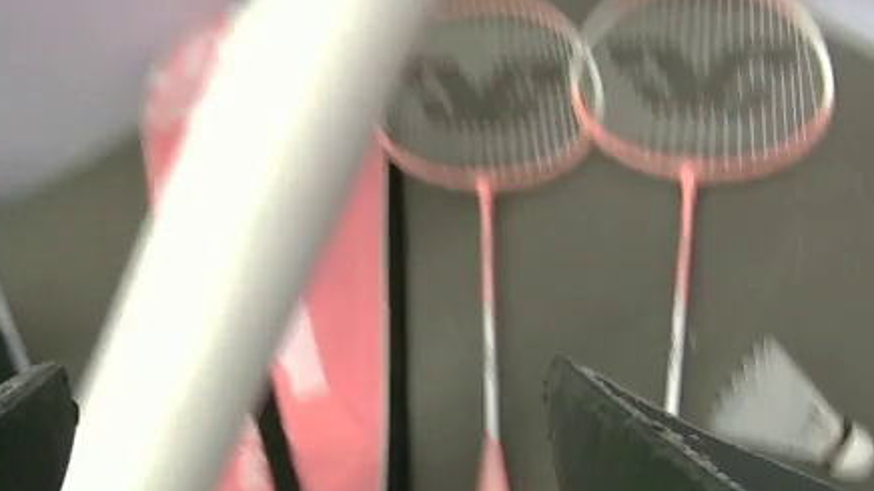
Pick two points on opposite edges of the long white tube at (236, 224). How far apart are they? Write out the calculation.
Actual span ≈ 5.8 cm
Edges: (166, 193), (314, 258)
Span in pixels = √((314 − 166)² + (258 − 193)²) = 162 px
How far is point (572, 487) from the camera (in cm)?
13.5
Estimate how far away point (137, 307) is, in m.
0.288
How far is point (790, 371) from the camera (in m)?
0.440
